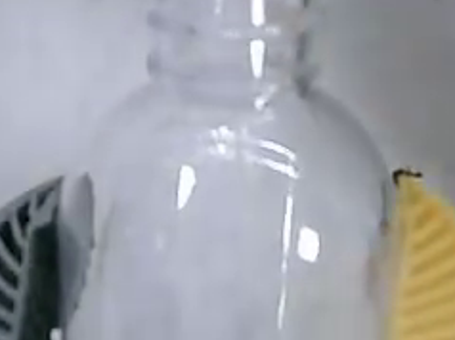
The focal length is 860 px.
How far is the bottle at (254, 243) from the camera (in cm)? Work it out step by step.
Actual size ≈ 3.7 cm
Edge pixels: (95, 238), (378, 248)
Apparent size = √((378 − 95)² + (248 − 238)²) = 283 px
Depth = focal length × actual size ÷ apparent size = 860 × 3.7 ÷ 283 = 11.2 cm
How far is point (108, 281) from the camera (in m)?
0.113
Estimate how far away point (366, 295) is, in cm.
10.8
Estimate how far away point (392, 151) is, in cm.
17.5
